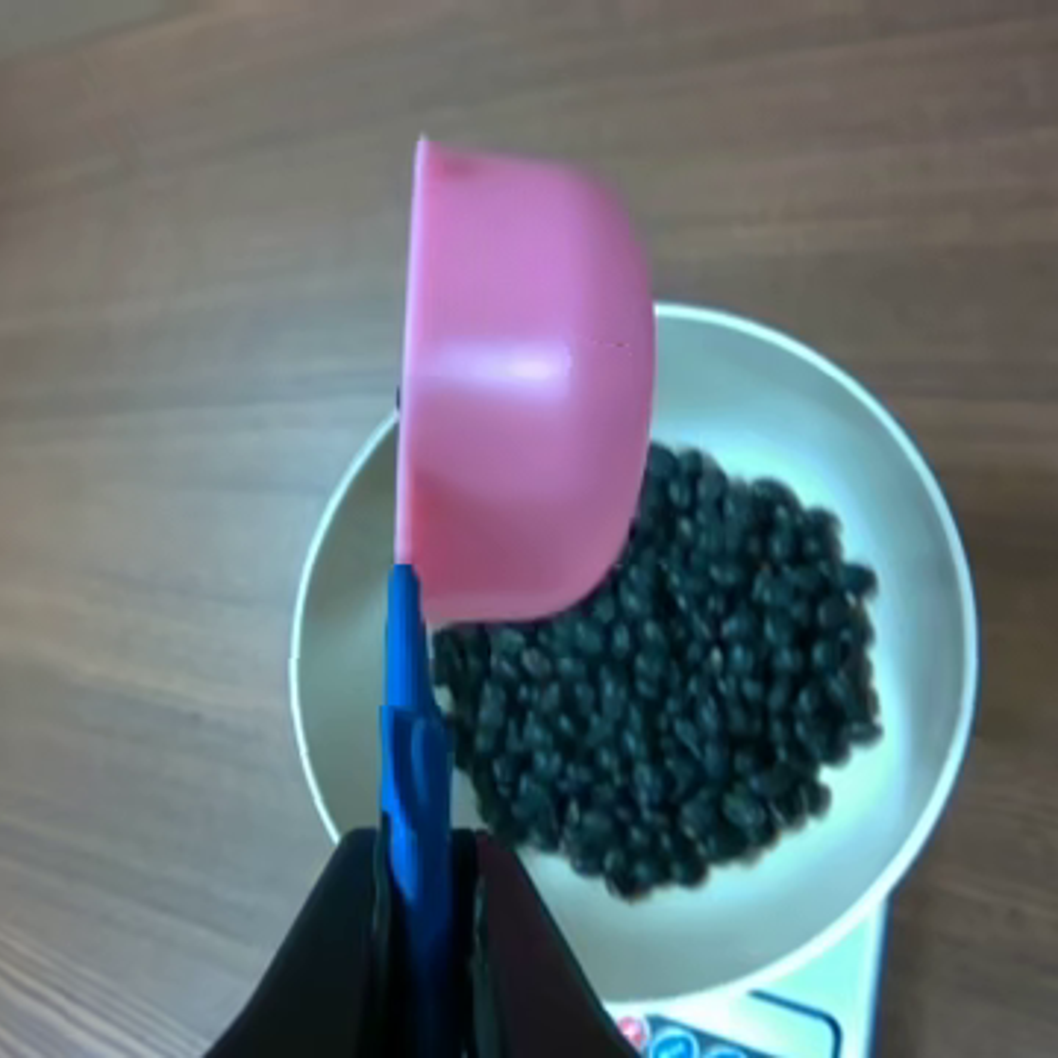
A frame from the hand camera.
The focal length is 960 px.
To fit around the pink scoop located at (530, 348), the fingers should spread 32mm.
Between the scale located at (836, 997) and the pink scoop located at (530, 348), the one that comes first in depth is the pink scoop.
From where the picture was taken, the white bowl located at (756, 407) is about 247mm away.
